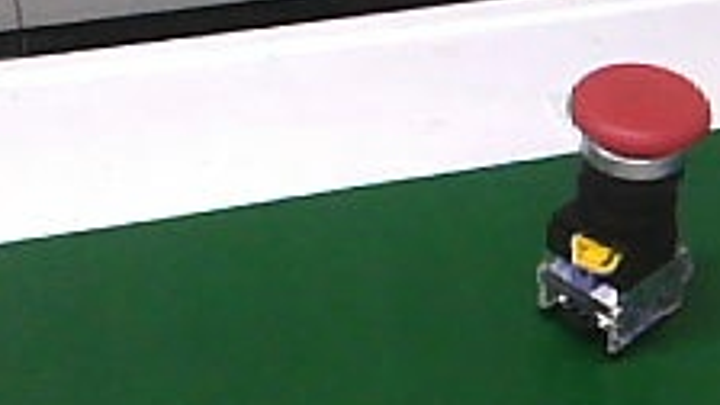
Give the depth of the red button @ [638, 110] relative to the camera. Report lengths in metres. Approx. 0.412 metres
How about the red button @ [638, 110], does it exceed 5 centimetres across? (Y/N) N
